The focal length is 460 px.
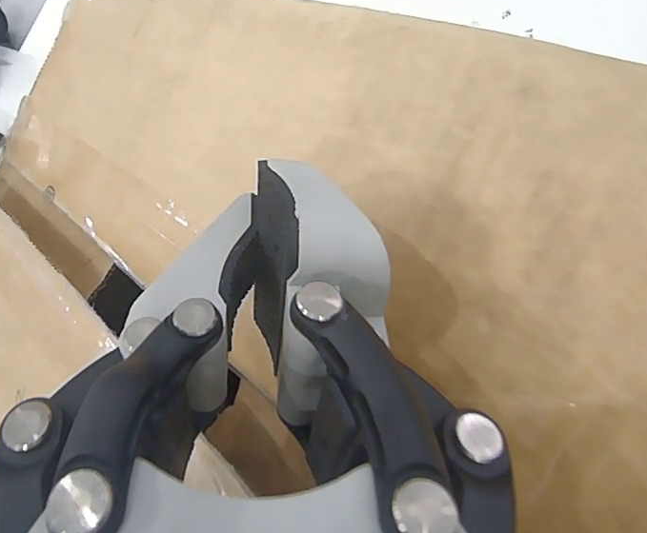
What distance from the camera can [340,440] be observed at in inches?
3.20

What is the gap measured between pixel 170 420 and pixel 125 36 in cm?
18.2

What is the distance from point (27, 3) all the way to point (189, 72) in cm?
233.6

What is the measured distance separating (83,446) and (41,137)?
0.207 metres

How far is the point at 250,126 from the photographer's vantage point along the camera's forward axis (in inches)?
5.75

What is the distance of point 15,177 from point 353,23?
195 mm

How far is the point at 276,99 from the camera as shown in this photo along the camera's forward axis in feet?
0.463

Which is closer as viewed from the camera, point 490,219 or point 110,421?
point 110,421

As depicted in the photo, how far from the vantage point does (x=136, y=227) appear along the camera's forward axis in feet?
0.559

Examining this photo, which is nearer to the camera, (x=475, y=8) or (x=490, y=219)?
(x=490, y=219)

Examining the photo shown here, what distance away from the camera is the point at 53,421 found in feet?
0.224

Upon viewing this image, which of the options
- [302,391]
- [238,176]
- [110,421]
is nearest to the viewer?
[110,421]

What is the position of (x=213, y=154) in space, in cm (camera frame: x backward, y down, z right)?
(-15.3, -3.9, -3.9)

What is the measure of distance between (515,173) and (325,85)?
5.9cm

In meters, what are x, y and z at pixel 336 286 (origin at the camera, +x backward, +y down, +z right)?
(-0.090, 0.004, 0.002)

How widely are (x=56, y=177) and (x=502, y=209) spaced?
19.3cm

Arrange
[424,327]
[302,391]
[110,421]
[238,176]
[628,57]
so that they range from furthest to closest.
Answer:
[628,57] → [238,176] → [424,327] → [302,391] → [110,421]

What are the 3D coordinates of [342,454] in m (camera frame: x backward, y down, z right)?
(-0.081, 0.031, 0.003)

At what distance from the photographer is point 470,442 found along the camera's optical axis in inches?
2.86

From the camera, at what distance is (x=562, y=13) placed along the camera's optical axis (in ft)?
0.832

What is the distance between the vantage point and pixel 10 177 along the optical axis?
22.0cm

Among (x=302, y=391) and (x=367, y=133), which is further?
(x=367, y=133)

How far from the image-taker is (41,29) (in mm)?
557
